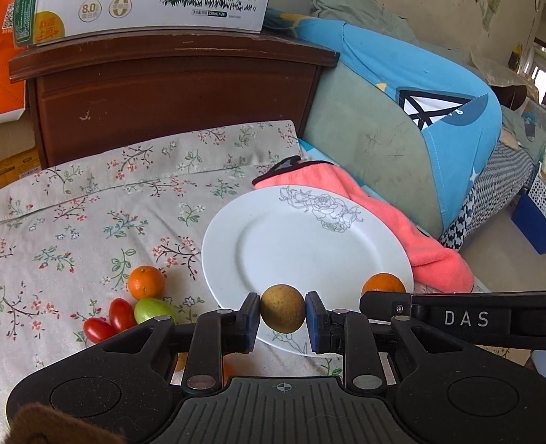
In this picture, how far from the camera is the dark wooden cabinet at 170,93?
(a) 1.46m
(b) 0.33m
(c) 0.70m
(b)
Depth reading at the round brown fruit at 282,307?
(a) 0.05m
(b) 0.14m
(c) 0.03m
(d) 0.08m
(b)
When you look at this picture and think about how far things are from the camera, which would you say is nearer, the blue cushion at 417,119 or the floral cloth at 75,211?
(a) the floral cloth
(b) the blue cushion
(a)
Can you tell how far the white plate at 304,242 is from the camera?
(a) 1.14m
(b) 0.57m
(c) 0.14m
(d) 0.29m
(d)
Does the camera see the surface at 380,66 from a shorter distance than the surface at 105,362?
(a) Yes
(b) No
(b)
